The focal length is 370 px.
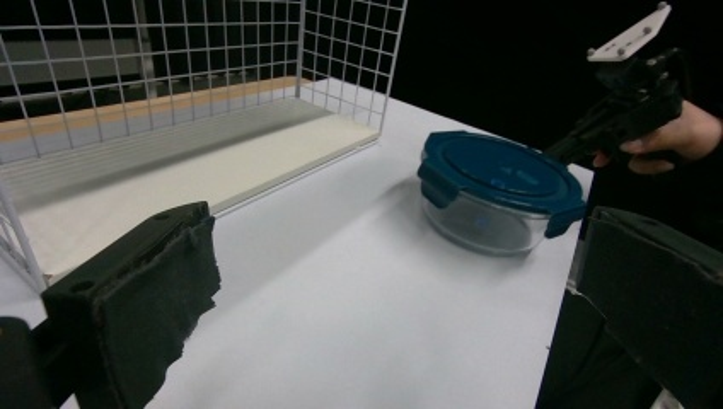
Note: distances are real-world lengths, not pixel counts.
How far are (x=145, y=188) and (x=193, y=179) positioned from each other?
0.04m

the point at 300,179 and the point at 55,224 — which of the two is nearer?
the point at 55,224

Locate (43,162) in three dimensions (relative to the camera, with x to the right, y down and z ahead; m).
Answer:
(-0.275, -0.036, 0.317)

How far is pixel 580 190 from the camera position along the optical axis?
339 millimetres

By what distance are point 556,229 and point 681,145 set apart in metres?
0.18

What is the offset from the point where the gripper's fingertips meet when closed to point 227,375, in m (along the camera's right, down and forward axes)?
(-0.083, 0.087, 0.089)

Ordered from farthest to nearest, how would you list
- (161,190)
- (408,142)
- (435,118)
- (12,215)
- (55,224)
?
(435,118) → (408,142) → (161,190) → (55,224) → (12,215)

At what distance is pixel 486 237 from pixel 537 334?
0.09 m

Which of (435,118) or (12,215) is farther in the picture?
(435,118)

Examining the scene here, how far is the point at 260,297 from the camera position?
25.3 cm

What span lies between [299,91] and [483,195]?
0.38 metres

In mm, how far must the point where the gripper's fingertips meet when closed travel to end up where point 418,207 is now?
279

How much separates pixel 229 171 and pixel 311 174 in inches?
3.49

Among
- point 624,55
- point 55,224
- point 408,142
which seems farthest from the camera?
point 408,142

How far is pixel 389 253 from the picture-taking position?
1.035 feet

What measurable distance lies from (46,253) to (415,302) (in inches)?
9.73

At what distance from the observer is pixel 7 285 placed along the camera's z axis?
0.23 metres

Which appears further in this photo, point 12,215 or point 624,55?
point 624,55

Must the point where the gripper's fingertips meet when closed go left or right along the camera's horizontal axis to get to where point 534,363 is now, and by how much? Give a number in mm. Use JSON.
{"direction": "right", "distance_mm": 104}

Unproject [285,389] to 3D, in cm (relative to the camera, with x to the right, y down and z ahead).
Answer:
(-4.2, 10.1, 20.1)

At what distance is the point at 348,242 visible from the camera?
0.32 m

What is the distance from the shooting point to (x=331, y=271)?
28.5 cm

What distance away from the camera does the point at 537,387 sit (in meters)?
0.23

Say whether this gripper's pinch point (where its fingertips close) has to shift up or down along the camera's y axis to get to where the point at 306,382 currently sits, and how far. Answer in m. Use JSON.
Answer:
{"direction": "down", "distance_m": 0.092}

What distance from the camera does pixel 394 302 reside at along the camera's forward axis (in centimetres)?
26.9

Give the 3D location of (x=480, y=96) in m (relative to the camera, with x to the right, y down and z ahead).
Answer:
(0.251, -0.231, 0.785)

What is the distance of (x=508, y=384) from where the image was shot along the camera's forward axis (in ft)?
0.74
